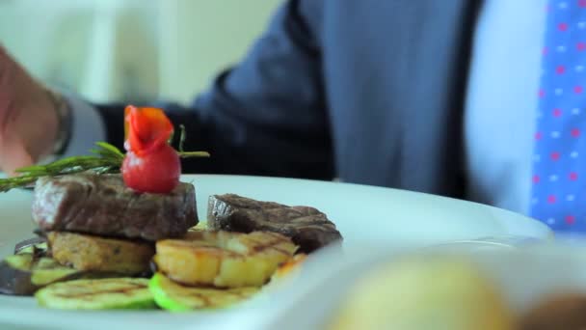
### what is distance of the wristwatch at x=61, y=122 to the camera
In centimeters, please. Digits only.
76

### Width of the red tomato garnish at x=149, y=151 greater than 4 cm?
no

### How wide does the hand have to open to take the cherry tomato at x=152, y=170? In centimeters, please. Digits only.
3

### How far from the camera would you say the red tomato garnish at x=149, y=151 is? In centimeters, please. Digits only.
48

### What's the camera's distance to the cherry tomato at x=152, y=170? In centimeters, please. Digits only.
48

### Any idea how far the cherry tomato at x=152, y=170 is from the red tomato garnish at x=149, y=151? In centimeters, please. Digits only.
1

